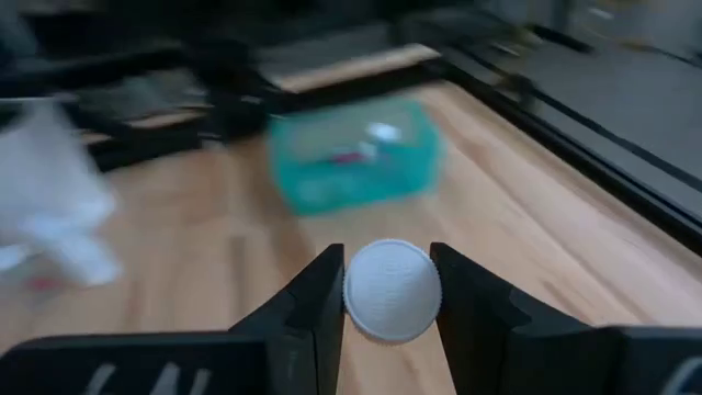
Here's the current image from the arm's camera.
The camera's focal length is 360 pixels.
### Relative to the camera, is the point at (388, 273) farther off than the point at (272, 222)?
nope

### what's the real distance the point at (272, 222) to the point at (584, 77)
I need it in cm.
They're about 262 centimetres apart.

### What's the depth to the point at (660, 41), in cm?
259 centimetres or so.

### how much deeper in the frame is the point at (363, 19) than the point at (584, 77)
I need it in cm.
Approximately 86 centimetres.

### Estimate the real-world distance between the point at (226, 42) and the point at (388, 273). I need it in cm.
Roughly 49 centimetres.

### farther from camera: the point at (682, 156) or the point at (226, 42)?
The point at (682, 156), it's more distant.

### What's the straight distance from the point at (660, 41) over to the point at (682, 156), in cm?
Roughly 152 centimetres.

